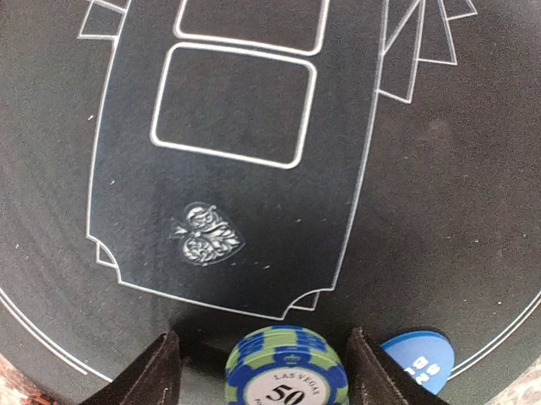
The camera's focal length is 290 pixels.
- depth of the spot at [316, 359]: 76 mm
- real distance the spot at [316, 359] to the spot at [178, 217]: 60 mm
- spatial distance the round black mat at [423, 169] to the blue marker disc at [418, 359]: 72 mm
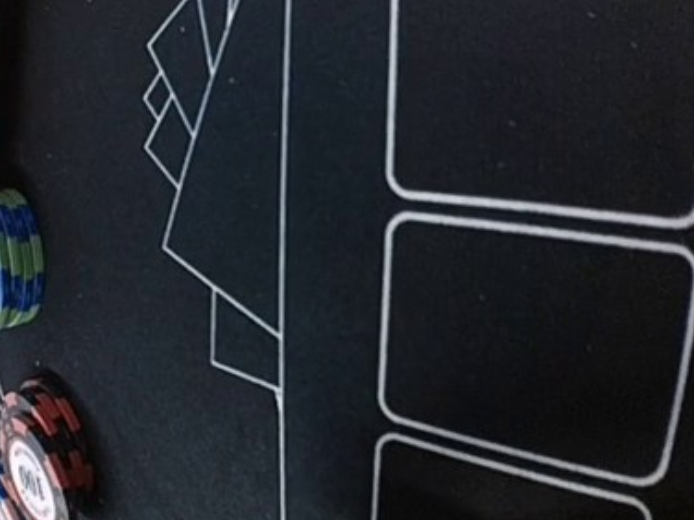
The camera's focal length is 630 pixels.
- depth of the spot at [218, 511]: 129 mm
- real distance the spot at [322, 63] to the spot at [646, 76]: 50 mm
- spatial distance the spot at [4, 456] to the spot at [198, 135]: 122 mm
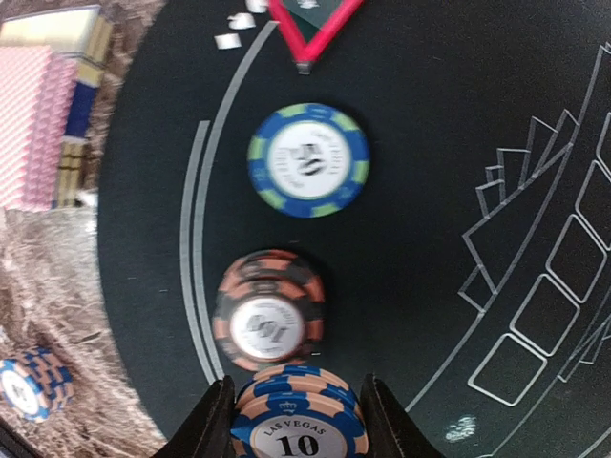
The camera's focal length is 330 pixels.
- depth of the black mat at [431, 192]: 125 mm
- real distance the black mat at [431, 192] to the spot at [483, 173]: 27 mm
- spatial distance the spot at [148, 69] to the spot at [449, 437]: 238 mm
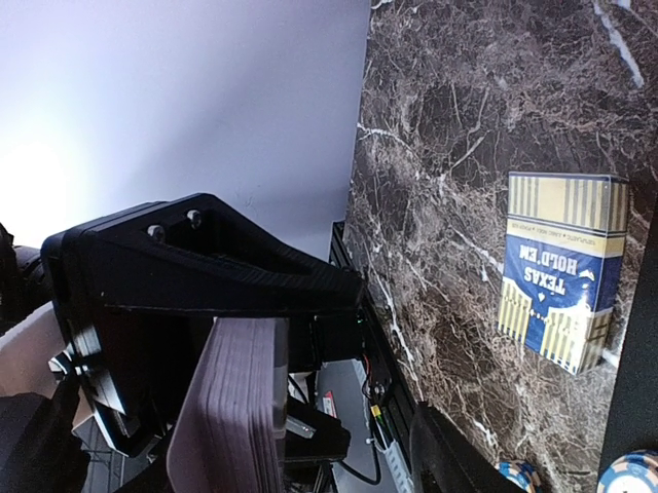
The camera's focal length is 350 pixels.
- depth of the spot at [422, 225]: 309 mm
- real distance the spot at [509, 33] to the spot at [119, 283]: 240 mm
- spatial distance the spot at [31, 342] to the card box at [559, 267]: 215 mm
